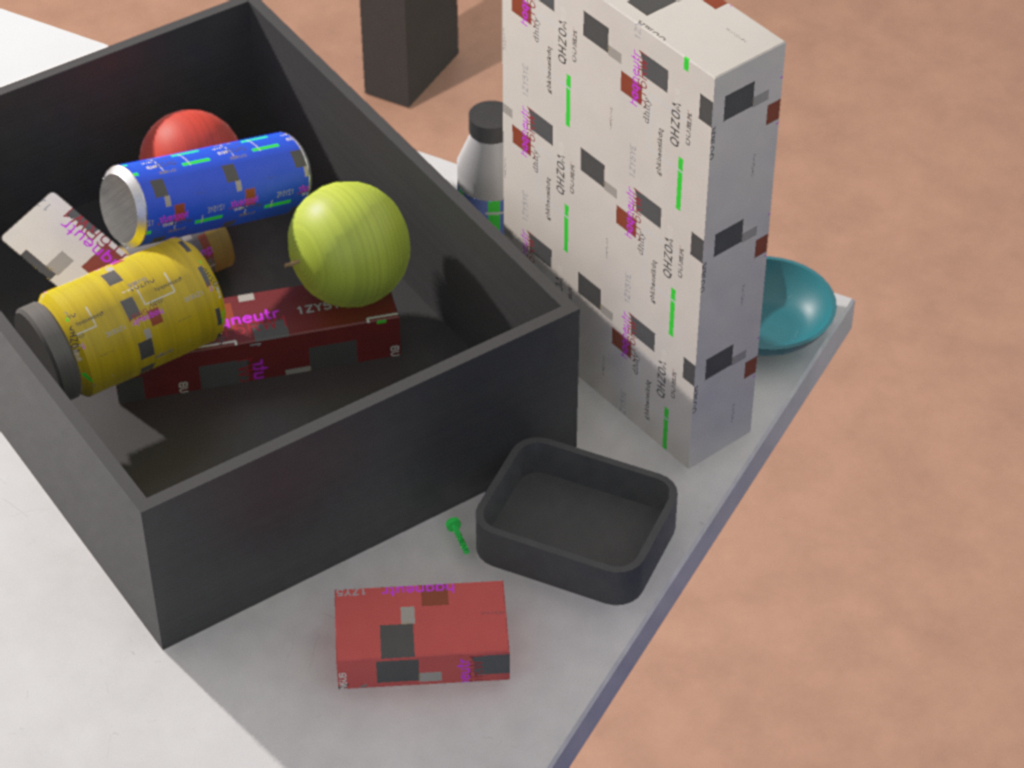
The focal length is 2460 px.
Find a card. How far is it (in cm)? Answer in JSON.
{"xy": [61, 242], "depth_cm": 162.1}
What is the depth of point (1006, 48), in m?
3.349
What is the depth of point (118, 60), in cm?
168.7
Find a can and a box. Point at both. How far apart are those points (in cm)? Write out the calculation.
Can: at (204, 189), depth ≈ 156.6 cm
Box: at (421, 635), depth ≈ 142.8 cm
Gap across the image ≈ 30.6 cm
Depth gap = 156.6 - 142.8 = 13.8 cm
Total distance = √(gap across the image² + depth gap²) = √(30.6² + 13.8²) = 33.6 cm
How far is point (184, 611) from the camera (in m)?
1.446
